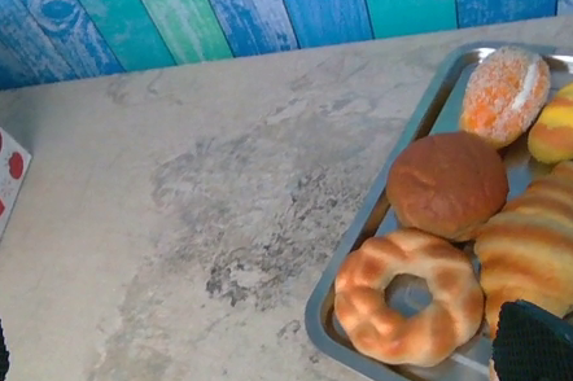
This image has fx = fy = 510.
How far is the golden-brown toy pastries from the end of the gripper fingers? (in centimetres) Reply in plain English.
Distance from the fingertips to the golden-brown toy pastries: 33 cm.

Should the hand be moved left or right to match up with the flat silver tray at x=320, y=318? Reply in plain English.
To reach the flat silver tray, the hand has to go right.

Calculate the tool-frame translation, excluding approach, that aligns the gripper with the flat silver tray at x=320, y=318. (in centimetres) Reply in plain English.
To line the gripper up with the flat silver tray at x=320, y=318 in its own frame, it should move 6 cm right and 22 cm down.

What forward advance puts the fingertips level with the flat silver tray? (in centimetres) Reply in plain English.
Along the gripper's pointing direction, the flat silver tray lies ahead of the fingertips by 23 cm.

